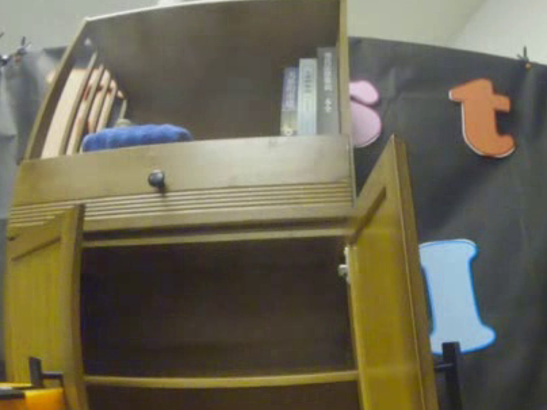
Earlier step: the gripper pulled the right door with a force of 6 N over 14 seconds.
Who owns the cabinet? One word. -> Unknown
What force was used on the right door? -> 6 N
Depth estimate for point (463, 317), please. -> 82.7 cm
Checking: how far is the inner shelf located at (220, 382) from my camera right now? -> 53.4 cm
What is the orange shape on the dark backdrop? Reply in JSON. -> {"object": "letter t"}
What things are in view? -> A wooden cabinet with open doors, some books, a folded blue cloth, a few leaning flat items, and colourful letters on a dark backdrop.
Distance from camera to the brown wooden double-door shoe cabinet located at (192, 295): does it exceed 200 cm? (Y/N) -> N
